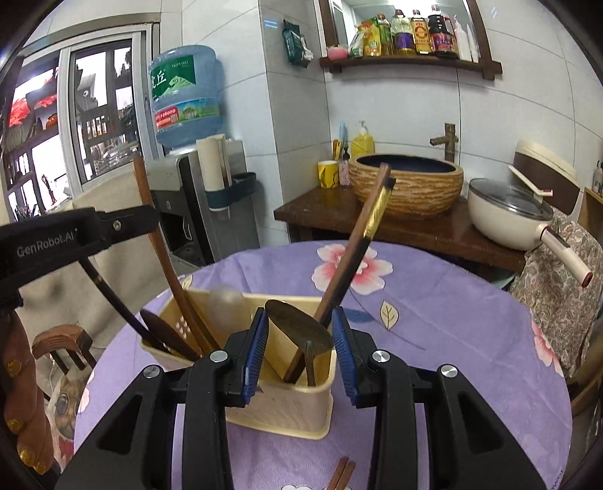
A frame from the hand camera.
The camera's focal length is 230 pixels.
(1) distance from camera to the metal spoon at [299, 328]?
Solution: Approx. 11.1 cm
(2) Kindly provide the distance between the metal spoon at [299, 328] and the surface at [210, 298].
Solution: Approx. 8.4 cm
(3) Does the gap between the lens and the surface at [307, 216] exceed 100 cm?
Solution: No
